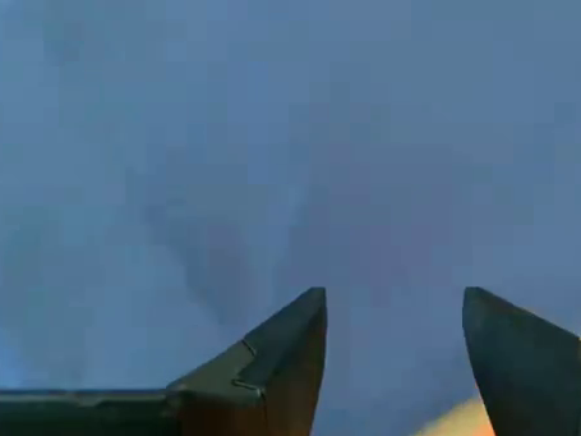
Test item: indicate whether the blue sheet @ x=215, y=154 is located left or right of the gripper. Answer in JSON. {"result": "left"}
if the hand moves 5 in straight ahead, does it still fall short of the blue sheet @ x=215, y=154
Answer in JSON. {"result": false}
